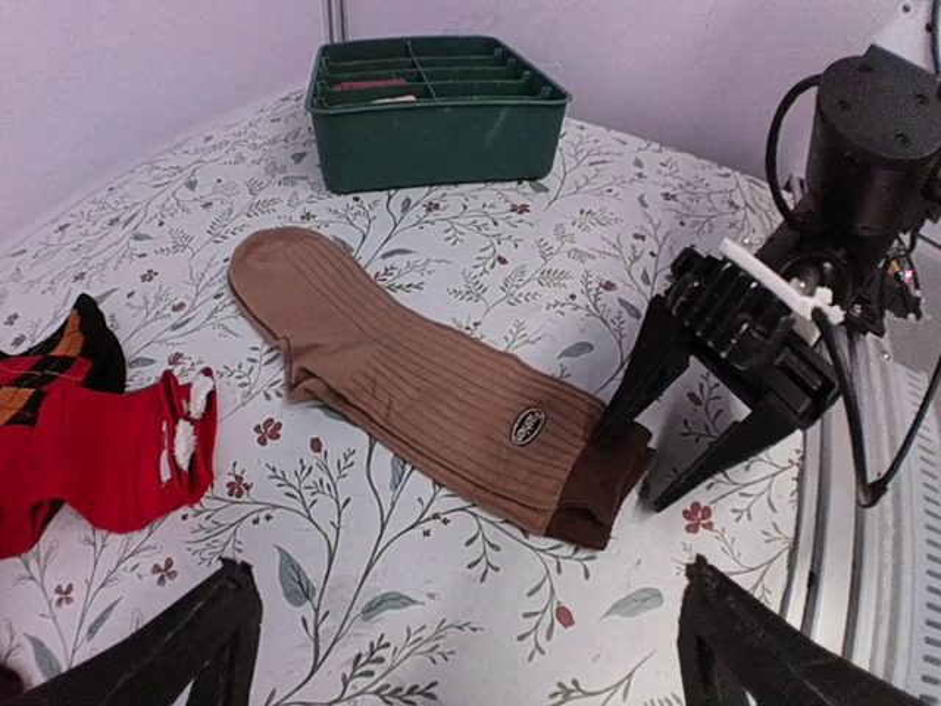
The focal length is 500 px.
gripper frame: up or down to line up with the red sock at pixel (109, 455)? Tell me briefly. Shift down.
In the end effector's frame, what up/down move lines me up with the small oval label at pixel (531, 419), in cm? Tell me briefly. Go 5.5 cm down.
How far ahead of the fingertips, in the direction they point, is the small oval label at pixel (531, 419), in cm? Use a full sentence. The remaining forward travel before the fingers are even with the small oval label at pixel (531, 419) is 14.9 cm.
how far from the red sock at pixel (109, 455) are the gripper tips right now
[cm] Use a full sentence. The red sock at pixel (109, 455) is located 22.7 cm from the end effector's fingertips.
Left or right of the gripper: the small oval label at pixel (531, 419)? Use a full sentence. For alignment with the small oval label at pixel (531, 419), the direction of travel is right.
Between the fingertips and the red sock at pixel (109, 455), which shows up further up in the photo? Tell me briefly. The red sock at pixel (109, 455) is further up in the photo.
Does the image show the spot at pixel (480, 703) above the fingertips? No.
